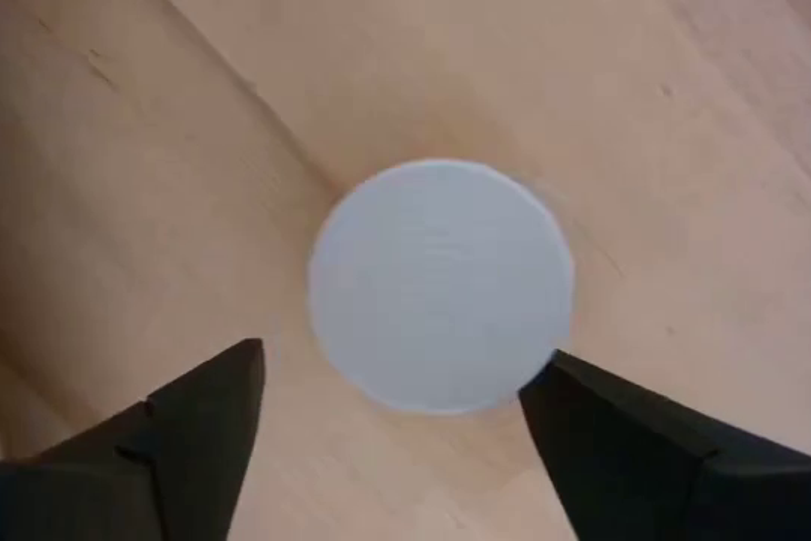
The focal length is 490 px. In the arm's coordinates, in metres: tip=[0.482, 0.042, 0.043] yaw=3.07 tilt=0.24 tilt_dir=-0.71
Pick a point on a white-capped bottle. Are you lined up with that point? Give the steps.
White-capped bottle: at (442, 286)
Where the gripper would land: (397, 356)
Offset right in the picture ≈ 0.009 m
Offset up in the picture ≈ 0.023 m
Picture right, in the arm's axes = (cos(yaw), sin(yaw)) = (cos(3.07), sin(3.07)) = (-0.997, 0.072)
Picture up, in the arm's axes = (-sin(yaw), cos(yaw)) = (-0.072, -0.997)
Move = offset right × picture right + offset up × picture up = 0.009 × (-0.997, 0.072) + 0.023 × (-0.072, -0.997) = (-0.011, -0.022) m
New position = tip + move = (0.482, 0.042) + (-0.011, -0.022) = (0.471, 0.020) m
Distance to move = √((-0.011)² + (-0.022)²) = 0.025 m
Lined up (within 0.02 m)? 0.025 ≥ 0.02, so no
